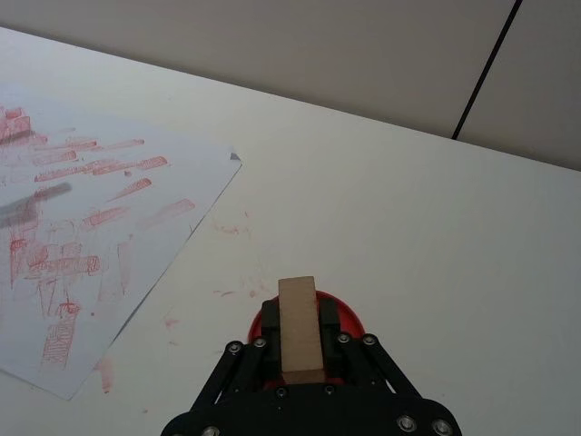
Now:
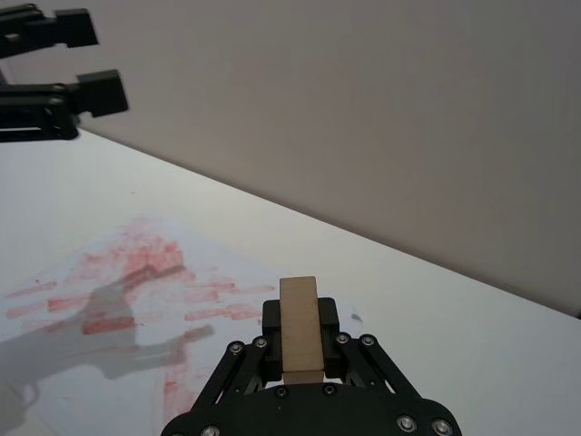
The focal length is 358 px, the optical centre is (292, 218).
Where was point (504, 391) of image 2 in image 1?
[380, 201]
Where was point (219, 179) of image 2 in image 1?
[77, 44]
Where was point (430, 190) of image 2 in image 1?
[306, 17]
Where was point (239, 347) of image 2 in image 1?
on the gripper
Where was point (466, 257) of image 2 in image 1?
[351, 93]
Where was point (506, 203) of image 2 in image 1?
[382, 20]
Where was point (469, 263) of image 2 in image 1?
[355, 100]
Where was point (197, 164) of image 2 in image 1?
[44, 27]
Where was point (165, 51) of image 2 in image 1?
out of view
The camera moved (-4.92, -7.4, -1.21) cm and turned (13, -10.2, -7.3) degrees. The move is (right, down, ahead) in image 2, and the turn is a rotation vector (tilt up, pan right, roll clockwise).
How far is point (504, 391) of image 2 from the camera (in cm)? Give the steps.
Same point in image 1: (380, 201)
Lens distortion: small
Corrected for the turn = (380, 201) rotated by (-13, 10.2, 7.3) degrees = (450, 301)
Disparity in y = 301 - 391 = -90 px
Pixels from centre = 301 - 218 = 83 px
Depth = (focal length * move down - pixels from centre * move ahead) / disparity = (358 * (-7.4) - 83 * (-1.21)) / (-90) = (-2649.2 - (-100.43)) / (-90) = -2548.77 / (-90) = 28.3 cm
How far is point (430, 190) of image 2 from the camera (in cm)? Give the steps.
Same point in image 1: (306, 17)
Lens distortion: small
Corrected for the turn = (306, 17) rotated by (-13, 10.2, 7.3) degrees = (386, 116)
Disparity in y = 116 - 190 = -74 px
Pixels from centre = 116 - 218 = -102 px
Depth = (focal length * move down - pixels from centre * move ahead) / disparity = (358 * (-7.4) - (-102) * (-1.21)) / (-74) = (-2649.2 - 123.42) / (-74) = -2772.62 / (-74) = 37.5 cm
